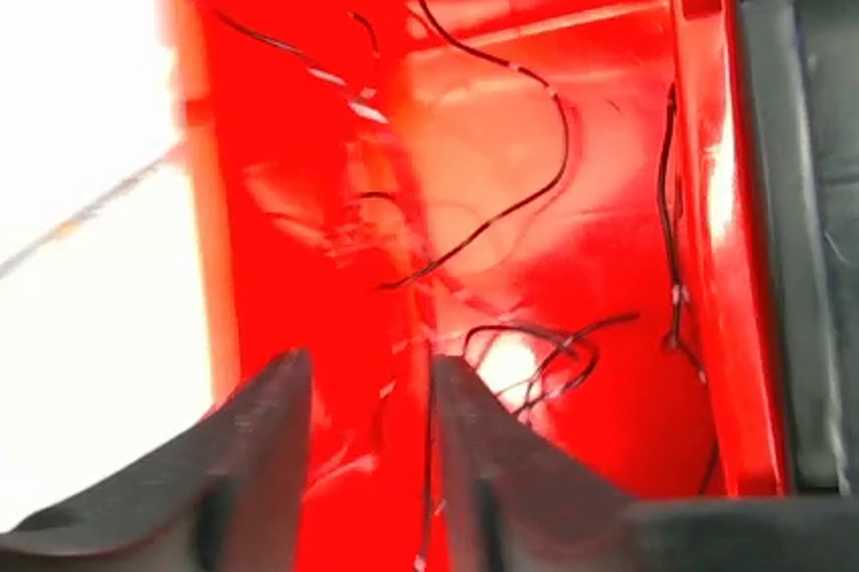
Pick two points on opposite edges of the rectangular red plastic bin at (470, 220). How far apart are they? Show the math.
Real size ≈ 11.6 cm
Endpoints: (204, 265), (745, 175)
Size in the image = √((745 − 204)² + (265 − 175)²) = 548 px
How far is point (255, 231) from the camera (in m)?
0.19
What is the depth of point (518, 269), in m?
0.23
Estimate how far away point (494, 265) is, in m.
0.23
